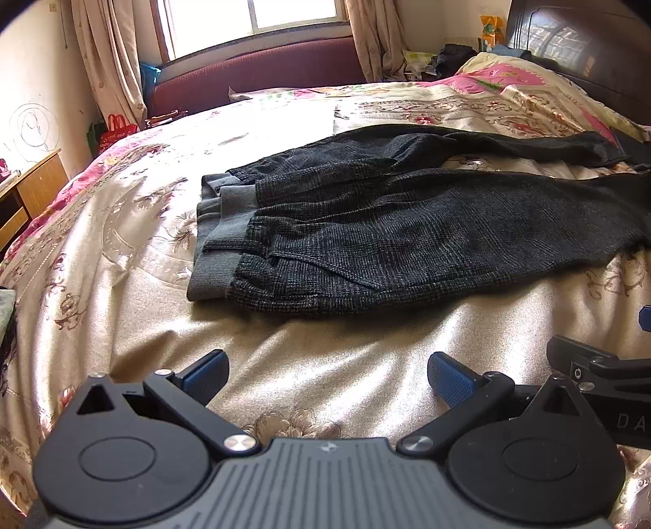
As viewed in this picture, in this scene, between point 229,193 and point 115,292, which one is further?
point 229,193

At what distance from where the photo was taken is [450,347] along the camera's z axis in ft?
0.555

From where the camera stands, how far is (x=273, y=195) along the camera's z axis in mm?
315

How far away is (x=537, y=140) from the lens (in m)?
0.451

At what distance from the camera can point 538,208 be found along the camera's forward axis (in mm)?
270

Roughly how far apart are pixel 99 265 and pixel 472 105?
0.885 metres

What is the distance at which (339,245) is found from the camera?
247mm

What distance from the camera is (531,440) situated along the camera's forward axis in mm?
52

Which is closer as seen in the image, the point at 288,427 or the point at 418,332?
the point at 288,427

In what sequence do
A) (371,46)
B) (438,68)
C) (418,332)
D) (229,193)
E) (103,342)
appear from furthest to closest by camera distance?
(371,46) → (438,68) → (229,193) → (103,342) → (418,332)

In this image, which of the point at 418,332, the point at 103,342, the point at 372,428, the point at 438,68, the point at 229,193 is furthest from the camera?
the point at 438,68

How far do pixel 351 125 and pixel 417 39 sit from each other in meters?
1.938

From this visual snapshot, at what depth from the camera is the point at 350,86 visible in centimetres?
102.2

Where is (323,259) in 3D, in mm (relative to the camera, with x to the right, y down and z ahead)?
(-4, -19, 232)

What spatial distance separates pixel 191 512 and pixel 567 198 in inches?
16.95

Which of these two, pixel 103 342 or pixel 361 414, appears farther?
pixel 103 342

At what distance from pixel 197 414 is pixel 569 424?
0.322 ft

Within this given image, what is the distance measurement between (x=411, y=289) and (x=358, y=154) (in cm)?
29.6

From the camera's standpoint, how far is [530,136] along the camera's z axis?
1.651 feet

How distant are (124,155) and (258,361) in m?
1.009

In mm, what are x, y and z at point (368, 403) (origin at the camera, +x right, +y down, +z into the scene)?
(21, 62, 149)

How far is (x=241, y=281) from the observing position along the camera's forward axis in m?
0.213

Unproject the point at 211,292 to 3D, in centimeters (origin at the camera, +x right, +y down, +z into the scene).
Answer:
(-8.8, 0.5, 21.7)
